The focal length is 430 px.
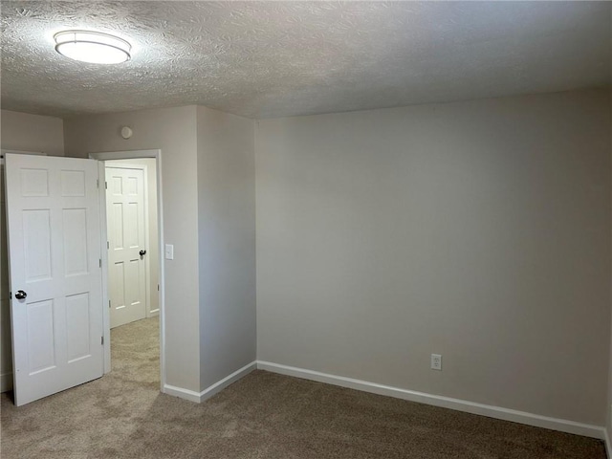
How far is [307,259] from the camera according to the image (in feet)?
12.6

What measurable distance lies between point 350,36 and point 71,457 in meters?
2.91

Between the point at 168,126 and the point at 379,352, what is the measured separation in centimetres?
250

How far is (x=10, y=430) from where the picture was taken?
2994mm

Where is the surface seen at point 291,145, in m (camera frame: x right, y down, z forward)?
(-0.13, -0.74, 3.85)

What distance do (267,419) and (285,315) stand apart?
1018 mm

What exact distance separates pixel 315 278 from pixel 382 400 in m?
1.13

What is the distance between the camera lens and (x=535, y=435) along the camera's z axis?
296 cm

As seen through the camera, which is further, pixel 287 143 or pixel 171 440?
pixel 287 143

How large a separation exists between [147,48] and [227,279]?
83.1 inches

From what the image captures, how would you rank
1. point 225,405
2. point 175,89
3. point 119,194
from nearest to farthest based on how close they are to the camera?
point 175,89
point 225,405
point 119,194

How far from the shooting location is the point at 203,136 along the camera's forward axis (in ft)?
11.1

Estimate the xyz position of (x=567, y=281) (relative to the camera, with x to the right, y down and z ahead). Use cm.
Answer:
(177, 35, 294)

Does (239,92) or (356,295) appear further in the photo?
(356,295)

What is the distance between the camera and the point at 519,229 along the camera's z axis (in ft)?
10.0

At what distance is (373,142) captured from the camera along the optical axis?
3.51 m

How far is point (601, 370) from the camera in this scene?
2.89m

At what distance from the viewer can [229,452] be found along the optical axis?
2.76 m

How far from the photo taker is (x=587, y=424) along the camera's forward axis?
2.94 m

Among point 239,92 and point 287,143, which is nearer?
point 239,92

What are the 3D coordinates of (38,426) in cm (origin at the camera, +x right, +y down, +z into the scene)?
(-188, 139, 305)

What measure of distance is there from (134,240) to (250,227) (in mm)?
2485

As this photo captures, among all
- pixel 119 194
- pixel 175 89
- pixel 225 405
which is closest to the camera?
pixel 175 89
